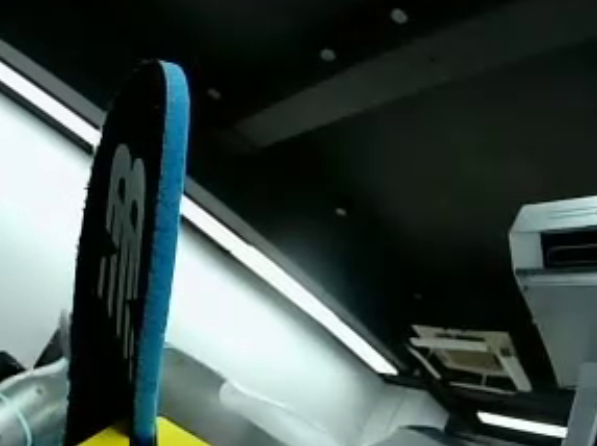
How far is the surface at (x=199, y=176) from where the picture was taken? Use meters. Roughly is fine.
3.2

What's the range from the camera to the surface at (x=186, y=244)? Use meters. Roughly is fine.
3.4

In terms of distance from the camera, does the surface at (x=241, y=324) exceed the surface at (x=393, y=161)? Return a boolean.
true

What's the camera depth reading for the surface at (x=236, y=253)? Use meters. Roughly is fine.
3.6

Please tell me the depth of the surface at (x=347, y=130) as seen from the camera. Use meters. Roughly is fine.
3.1

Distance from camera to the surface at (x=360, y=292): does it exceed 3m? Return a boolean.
true

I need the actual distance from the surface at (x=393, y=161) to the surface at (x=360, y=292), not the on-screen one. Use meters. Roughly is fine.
1.4

